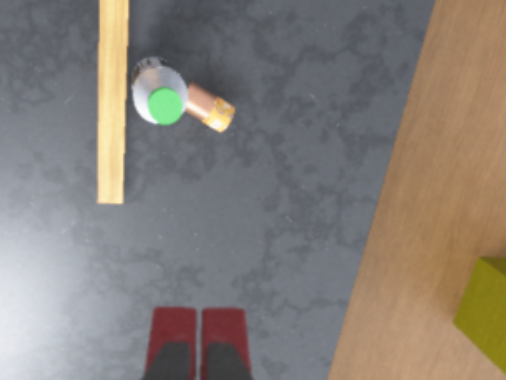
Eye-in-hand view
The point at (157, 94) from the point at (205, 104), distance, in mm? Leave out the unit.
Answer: 137
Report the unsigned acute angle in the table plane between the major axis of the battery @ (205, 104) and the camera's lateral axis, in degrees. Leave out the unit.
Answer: 35
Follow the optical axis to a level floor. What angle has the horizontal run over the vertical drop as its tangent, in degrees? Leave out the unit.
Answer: 27
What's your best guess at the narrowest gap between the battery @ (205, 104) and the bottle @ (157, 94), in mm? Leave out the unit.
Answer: 6
